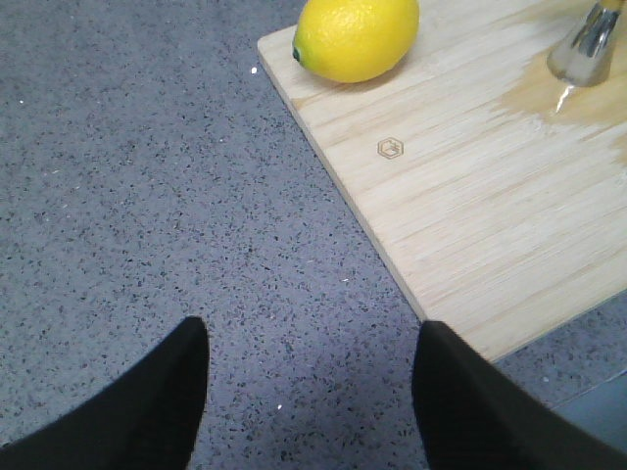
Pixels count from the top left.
the spot at (398, 416) depth (from camera) (inches): 10
the spot at (214, 279) depth from viewpoint (inches): 11
depth reading for the spot at (561, 303) (inches): 10
farther one between the spot at (175, 308) and the spot at (455, 377): spot at (175, 308)
shallower of the spot at (448, 399) and the spot at (609, 239): spot at (448, 399)
